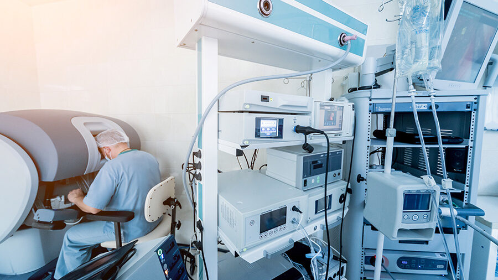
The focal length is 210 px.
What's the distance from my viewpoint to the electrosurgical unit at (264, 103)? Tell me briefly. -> 84.0 centimetres.
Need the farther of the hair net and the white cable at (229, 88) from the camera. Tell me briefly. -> The hair net is further.
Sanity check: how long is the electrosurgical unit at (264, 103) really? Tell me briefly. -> Roughly 38.3 centimetres at its longest.
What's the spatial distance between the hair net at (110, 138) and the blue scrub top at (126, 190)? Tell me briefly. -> I get 41.1 centimetres.
